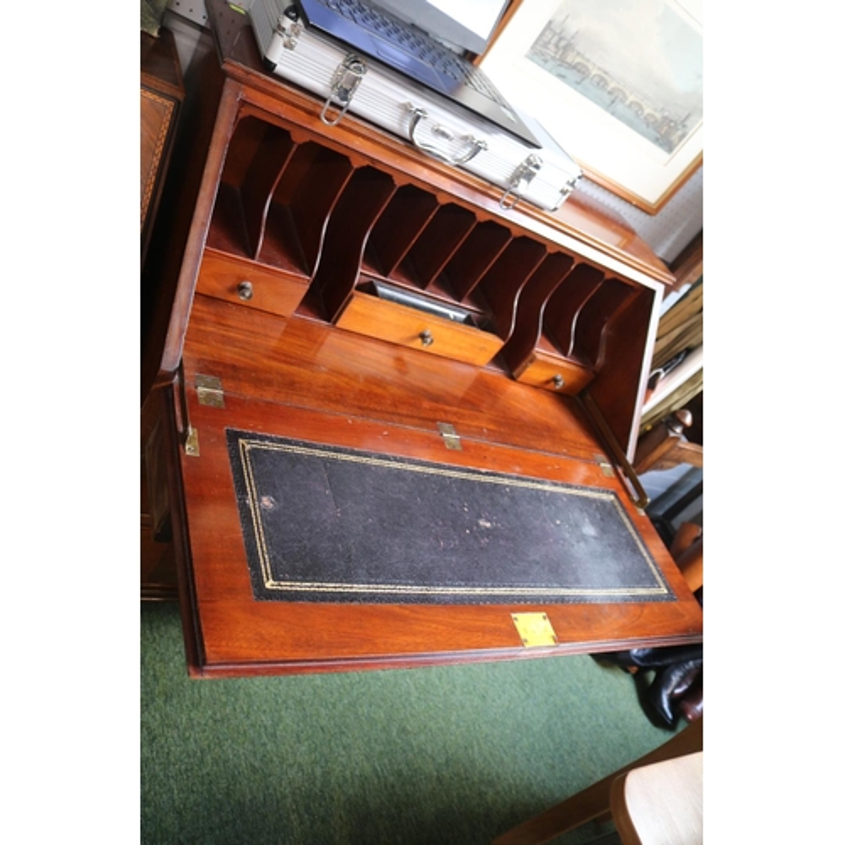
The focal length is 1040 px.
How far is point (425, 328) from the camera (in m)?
1.910
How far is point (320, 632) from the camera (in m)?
1.397
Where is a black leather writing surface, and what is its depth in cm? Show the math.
Pixel: (426, 531)
Edges: (240, 507), (653, 561)
Apparent span = sqrt((653 - 240)^2 + (561 - 507)^2) = 417 px
True span ≈ 65.0 cm
Distance from the camera = focal length * true span / apparent span = 1040 * 65.0 / 417 = 162.1 cm
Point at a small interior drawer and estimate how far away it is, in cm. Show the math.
Pixel: (418, 330)
Edges: (343, 308), (497, 352)
Apparent span = sqrt((497 - 343)^2 + (352 - 308)^2) = 160 px
True span ≈ 29.4 cm
Distance from the camera = focal length * true span / apparent span = 1040 * 29.4 / 160 = 191.1 cm
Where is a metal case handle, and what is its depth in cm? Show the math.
Pixel: (445, 136)
Edges: (411, 122), (475, 154)
Apparent span = sqrt((475 - 411)^2 + (154 - 122)^2) = 72 px
True span ≈ 11.3 cm
Distance from the camera = focal length * true span / apparent span = 1040 * 11.3 / 72 = 163.2 cm
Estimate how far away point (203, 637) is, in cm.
131.3
